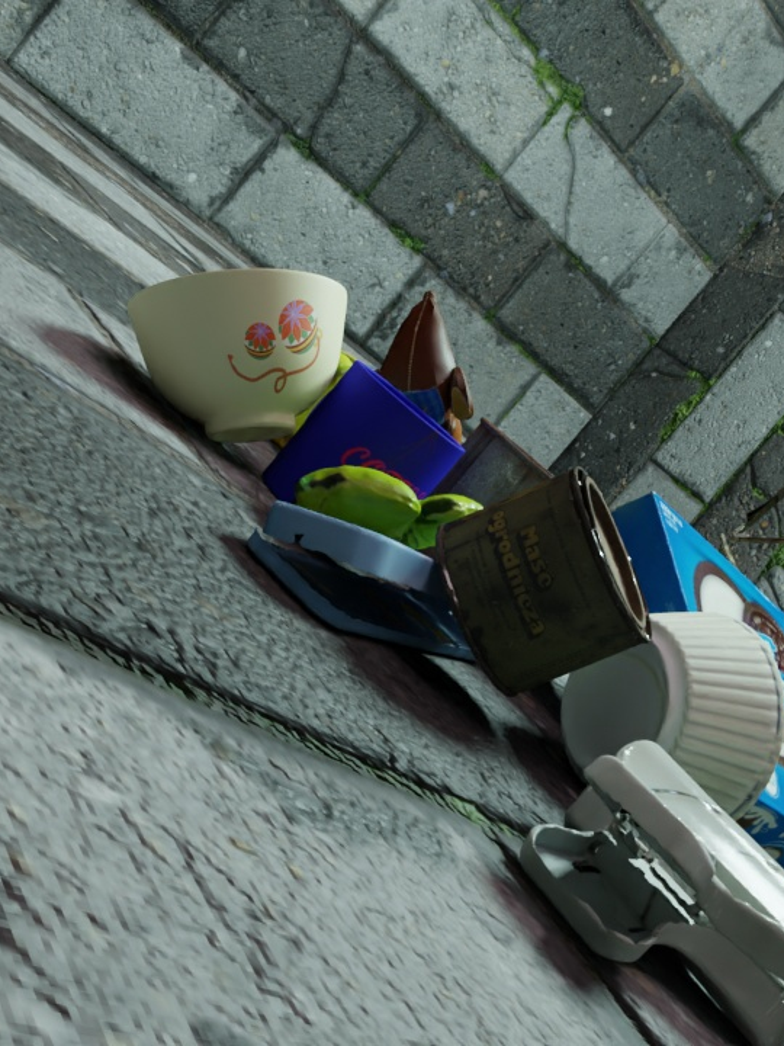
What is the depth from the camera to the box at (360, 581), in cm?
65.3
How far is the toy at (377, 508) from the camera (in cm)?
68.6
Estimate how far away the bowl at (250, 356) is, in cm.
72.4
